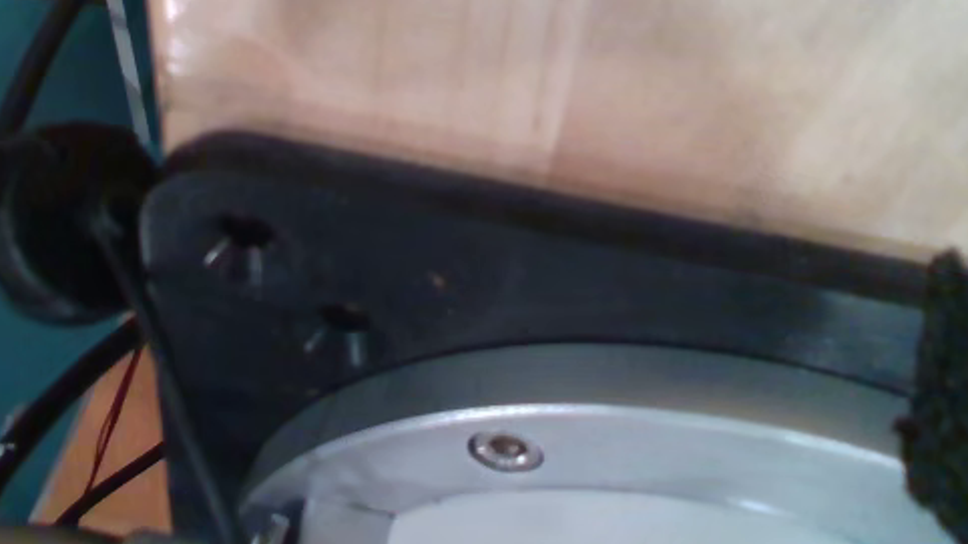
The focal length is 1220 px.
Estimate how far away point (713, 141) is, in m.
0.12
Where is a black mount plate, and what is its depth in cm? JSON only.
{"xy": [356, 278], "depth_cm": 13.7}
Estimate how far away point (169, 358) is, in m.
0.15
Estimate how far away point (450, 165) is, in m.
0.13
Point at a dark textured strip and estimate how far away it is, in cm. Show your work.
Position in the image: (948, 398)
Endpoints: (936, 257), (936, 518)
Span in the image = 518 - 257 = 261 px
True span ≈ 2.7 cm
Distance = focal length × true span / span in the image = 1220 × 2.7 / 261 = 12.6 cm
